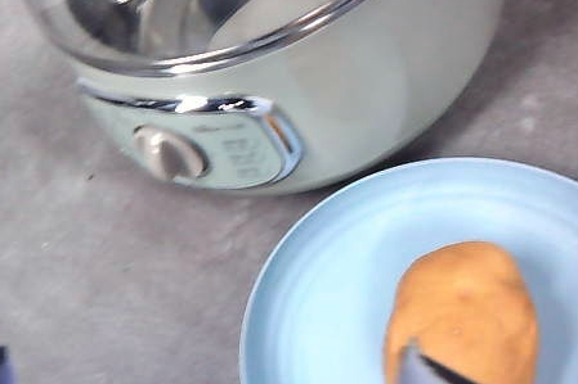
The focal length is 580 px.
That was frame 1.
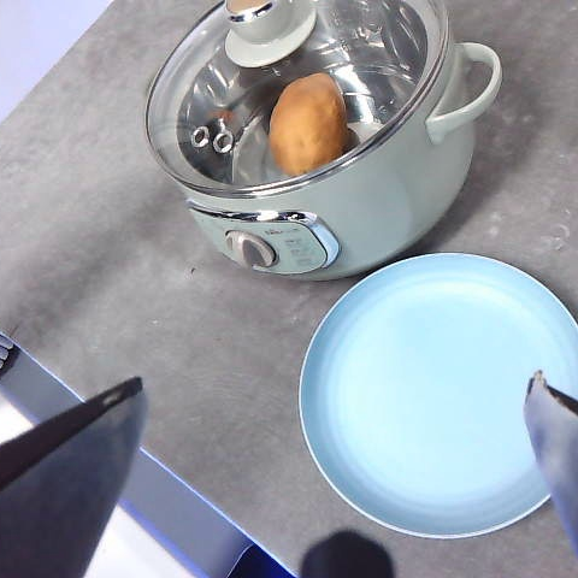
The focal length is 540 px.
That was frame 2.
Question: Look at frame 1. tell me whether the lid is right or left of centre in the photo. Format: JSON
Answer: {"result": "left"}

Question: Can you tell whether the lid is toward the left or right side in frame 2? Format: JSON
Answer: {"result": "right"}

